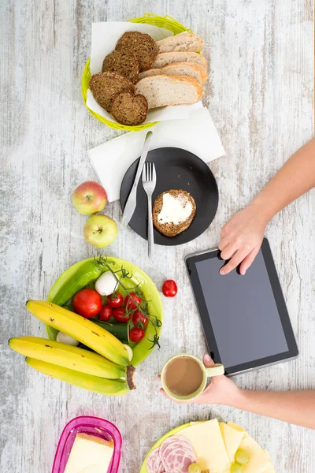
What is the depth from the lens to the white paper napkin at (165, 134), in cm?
111.1
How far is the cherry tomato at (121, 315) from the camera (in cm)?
108.1
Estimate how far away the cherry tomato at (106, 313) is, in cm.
108.0
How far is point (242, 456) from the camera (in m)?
1.07
